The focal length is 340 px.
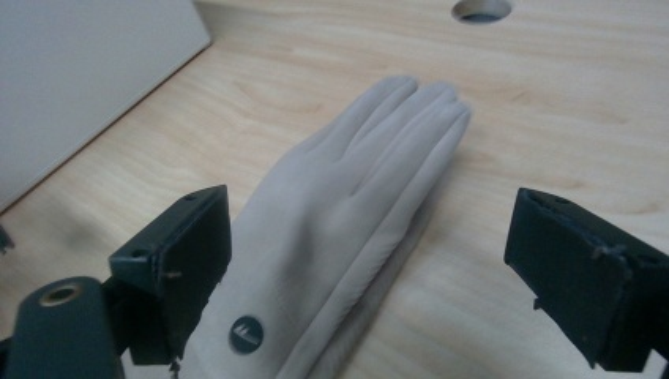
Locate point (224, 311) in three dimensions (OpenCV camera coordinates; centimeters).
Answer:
(-4.9, 5.6, 15.5)

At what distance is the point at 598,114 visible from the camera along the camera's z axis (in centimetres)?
21.3

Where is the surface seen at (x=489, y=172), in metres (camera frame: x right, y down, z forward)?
(0.092, -0.010, 0.203)

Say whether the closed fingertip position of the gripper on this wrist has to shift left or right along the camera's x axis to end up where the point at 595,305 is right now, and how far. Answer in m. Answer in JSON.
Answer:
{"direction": "right", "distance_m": 0.043}

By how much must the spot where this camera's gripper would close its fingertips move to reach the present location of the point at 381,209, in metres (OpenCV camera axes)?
(0.015, 0.004, 0.061)

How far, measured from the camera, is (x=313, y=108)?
10.56 inches

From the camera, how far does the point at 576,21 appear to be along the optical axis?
0.888 ft

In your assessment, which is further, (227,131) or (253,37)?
(253,37)

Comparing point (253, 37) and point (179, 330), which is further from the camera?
point (253, 37)

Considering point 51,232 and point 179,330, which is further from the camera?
point 51,232

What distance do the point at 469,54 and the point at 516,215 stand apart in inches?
8.70

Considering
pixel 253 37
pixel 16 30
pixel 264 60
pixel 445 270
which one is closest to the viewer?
pixel 445 270

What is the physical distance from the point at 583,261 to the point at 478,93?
19.8 centimetres

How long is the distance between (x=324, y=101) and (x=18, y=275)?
24.0 centimetres

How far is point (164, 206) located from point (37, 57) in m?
0.144

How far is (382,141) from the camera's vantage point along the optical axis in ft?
0.620

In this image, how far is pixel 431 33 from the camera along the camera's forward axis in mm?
297

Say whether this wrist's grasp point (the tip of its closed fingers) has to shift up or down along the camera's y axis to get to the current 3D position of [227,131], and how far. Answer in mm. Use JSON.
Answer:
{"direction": "up", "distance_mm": 52}

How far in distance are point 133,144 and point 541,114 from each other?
308 mm

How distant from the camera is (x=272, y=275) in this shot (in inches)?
6.28

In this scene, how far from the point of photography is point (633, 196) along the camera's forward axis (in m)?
0.178

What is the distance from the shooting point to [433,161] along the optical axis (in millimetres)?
174

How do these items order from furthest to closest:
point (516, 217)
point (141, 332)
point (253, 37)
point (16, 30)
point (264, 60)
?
1. point (253, 37)
2. point (264, 60)
3. point (16, 30)
4. point (516, 217)
5. point (141, 332)

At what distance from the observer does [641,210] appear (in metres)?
0.172

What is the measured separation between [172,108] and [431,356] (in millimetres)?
281

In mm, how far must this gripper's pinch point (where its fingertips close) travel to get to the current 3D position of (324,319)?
71

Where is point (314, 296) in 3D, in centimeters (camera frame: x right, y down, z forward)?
(-0.9, 5.0, 16.1)
